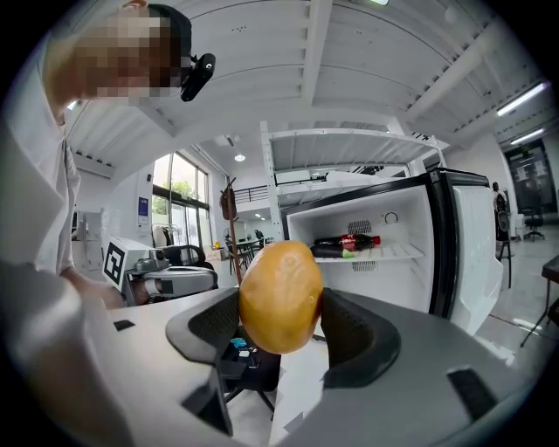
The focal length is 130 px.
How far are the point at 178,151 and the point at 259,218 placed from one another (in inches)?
188.32

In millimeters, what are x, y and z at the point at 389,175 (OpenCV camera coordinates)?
(3345, -1486, 3206)

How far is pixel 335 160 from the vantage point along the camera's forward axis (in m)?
1.30

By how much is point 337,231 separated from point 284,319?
19.70 inches

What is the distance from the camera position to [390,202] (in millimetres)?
338

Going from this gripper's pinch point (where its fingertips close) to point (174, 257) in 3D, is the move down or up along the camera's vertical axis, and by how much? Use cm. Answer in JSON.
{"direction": "down", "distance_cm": 15.5}

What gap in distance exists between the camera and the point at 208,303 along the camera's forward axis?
0.06m

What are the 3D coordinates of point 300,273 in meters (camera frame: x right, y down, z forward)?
(0.014, 0.035, 0.088)

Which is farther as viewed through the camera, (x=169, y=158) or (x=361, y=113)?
(x=169, y=158)

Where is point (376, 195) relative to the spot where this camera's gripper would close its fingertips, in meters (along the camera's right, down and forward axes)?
(0.231, -0.119, 0.156)

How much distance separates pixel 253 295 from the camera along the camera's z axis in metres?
0.08

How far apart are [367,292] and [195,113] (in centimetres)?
244.4

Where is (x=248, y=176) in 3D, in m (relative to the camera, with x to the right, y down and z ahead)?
(-1.701, -2.514, 6.732)

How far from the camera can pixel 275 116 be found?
1431 millimetres

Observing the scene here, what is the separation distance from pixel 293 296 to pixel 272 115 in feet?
6.49

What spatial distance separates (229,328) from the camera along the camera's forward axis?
7.1cm

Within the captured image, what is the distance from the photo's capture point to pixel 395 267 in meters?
0.38

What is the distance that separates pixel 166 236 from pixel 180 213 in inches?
62.85

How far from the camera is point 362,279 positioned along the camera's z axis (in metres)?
0.46

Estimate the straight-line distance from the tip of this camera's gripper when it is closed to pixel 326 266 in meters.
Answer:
0.51

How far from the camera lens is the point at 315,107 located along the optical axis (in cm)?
138.0

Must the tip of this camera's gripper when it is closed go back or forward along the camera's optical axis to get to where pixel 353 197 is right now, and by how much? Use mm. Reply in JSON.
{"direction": "forward", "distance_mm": 190}

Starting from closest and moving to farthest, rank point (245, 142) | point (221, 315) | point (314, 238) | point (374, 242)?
point (221, 315), point (374, 242), point (314, 238), point (245, 142)

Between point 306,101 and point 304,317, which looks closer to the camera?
point 304,317

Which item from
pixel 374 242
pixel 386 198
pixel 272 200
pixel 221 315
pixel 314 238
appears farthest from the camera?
pixel 272 200

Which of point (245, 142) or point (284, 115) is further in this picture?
point (245, 142)

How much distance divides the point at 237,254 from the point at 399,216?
1.07 meters
